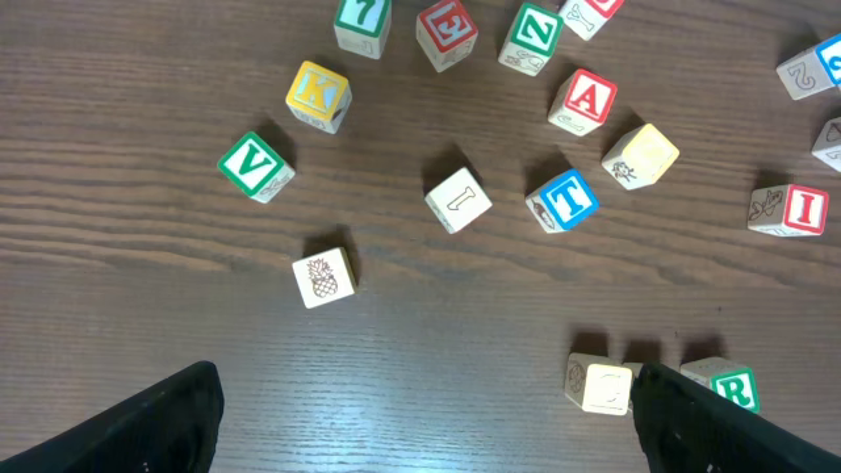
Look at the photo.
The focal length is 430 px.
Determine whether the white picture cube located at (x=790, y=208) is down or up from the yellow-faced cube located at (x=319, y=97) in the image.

Down

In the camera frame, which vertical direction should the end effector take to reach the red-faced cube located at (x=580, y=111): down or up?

Up

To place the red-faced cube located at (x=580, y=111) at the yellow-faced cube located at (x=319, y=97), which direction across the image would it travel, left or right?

Left

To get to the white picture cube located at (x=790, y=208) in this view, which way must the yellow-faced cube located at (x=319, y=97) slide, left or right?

Right

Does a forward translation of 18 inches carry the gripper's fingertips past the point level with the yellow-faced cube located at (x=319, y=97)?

Yes

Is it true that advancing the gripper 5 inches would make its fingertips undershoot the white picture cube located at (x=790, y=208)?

Yes

